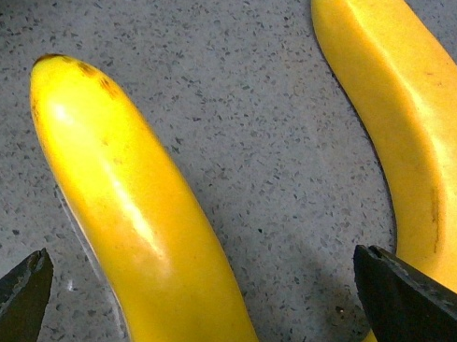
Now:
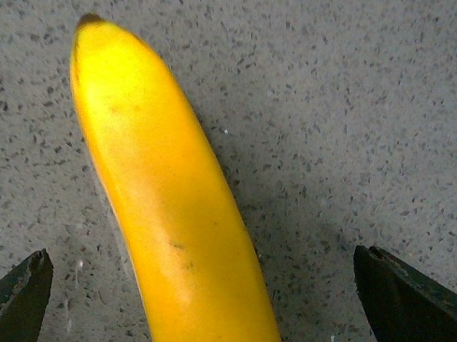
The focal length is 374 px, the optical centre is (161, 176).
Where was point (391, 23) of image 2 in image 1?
out of view
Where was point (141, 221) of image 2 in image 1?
[410, 60]
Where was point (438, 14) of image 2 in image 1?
out of view
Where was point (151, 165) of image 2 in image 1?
[408, 31]
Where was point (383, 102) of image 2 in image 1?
out of view
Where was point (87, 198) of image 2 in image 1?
[321, 85]
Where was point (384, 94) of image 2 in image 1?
out of view
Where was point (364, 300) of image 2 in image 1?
on the gripper
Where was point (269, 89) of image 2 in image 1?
hidden
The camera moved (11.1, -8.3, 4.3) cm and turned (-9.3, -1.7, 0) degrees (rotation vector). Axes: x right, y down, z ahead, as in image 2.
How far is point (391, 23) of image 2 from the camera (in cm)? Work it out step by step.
Match in image 1: out of view, so can't triangulate
Estimated depth ≈ 16.6 cm
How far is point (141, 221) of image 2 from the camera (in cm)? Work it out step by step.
Match in image 1: (410, 60)
Lens distortion: small
With the camera's turn undone = (410, 60) rotated by (9.3, 1.7, 0) degrees = (444, -14)
Shift in x = 444 − 141 = 303 px
Pixels from centre = 444 − 161 = 283 px
Depth = (focal length × move right − pixels from centre × move ahead) / shift = (374 × 11.1 − 283 × 4.3) / 303 = (4151.4 − 1216.9) / 303 = 2934.5 / 303 = 9.7 cm
